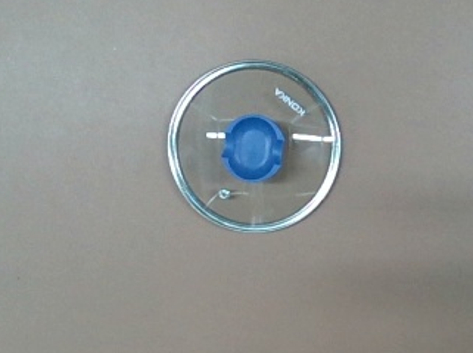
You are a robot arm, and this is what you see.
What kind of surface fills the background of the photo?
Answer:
A plain brownish surface
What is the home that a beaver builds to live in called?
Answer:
A lodge
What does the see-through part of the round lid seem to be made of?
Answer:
Clear glass
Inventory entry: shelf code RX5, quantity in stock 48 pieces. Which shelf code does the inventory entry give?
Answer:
The inventory entry gives the shelf code RX5.
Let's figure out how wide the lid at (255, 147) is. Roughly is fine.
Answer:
~172 mm
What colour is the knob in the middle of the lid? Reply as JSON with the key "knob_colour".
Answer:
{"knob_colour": "blue"}
